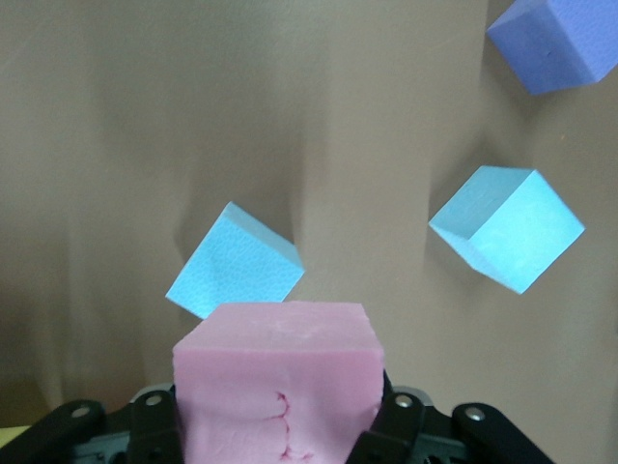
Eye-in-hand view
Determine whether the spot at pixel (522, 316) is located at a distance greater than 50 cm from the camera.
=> nope
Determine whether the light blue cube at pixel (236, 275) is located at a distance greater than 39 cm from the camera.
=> nope
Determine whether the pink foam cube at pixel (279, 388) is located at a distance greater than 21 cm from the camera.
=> nope
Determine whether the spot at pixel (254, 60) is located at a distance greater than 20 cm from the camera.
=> yep
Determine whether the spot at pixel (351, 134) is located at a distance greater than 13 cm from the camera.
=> yep
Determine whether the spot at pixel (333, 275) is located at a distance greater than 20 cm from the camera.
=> yep
